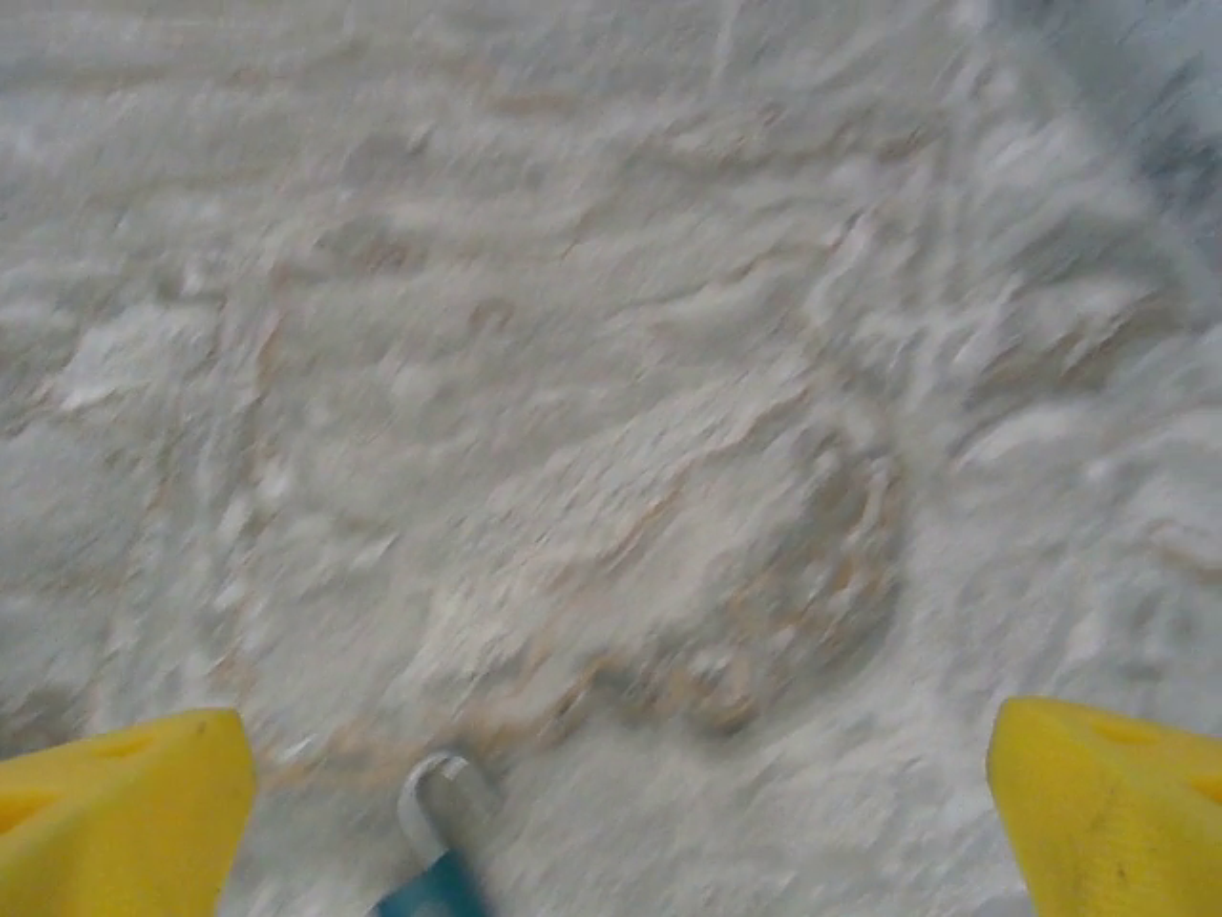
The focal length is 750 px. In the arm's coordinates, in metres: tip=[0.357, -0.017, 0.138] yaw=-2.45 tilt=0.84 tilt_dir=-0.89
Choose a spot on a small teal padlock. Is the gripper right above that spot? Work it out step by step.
Small teal padlock: pixel (443, 889)
Where the gripper would land: (619, 757)
Offset right in the picture ≈ -0.047 m
Offset up in the picture ≈ -0.031 m
Picture right, in the arm's axes = (cos(yaw), sin(yaw)) = (cos(-2.45), sin(-2.45)) = (-0.770, -0.638)
Picture up, in the arm's axes = (-sin(yaw), cos(yaw)) = (0.638, -0.770)
Move = offset right · picture right + offset up · picture up = -0.047 · (-0.770, -0.638) + (-0.031) · (0.638, -0.770) = (0.016, 0.054) m
Goal = tip + move = (0.357, -0.017) + (0.016, 0.054) = (0.373, 0.037) m
Distance to move = √(0.016² + 0.054²) = 0.056 m
Lined up (within 0.02 m)? 0.056 ≥ 0.02, so no
